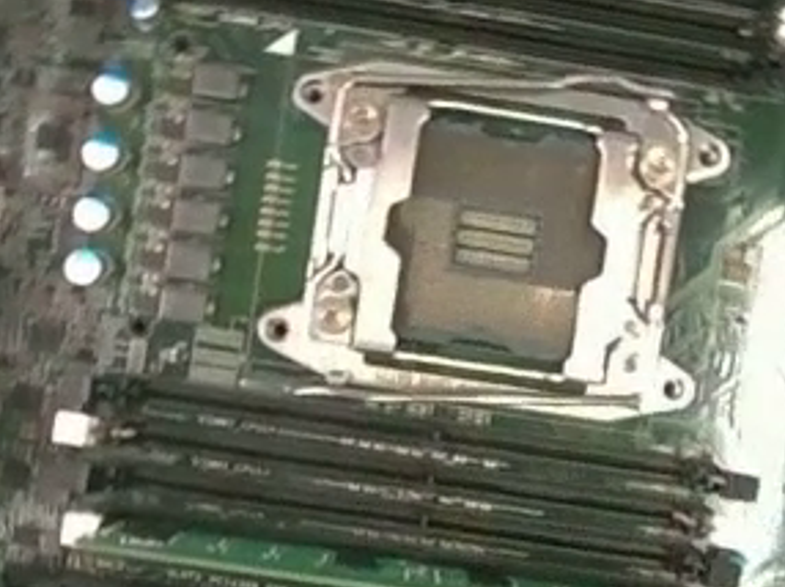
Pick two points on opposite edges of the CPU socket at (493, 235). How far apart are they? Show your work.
Real size ≈ 8.4 cm
Edges: (319, 211), (675, 261)
Size in pixels = √((675 - 319)² + (261 - 211)²) = 359 px
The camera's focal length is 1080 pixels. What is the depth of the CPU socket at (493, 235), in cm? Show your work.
Distance = focal length · real size / size in pixels = 1080 · 8.4 / 359 = 25.3 cm
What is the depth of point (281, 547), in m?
0.244
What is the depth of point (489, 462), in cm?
25.7
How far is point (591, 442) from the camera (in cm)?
25.8
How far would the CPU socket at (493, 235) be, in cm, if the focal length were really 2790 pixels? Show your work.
Distance = focal length · real size / size in pixels = 2790 · 8.4 / 359 = 65.3 cm
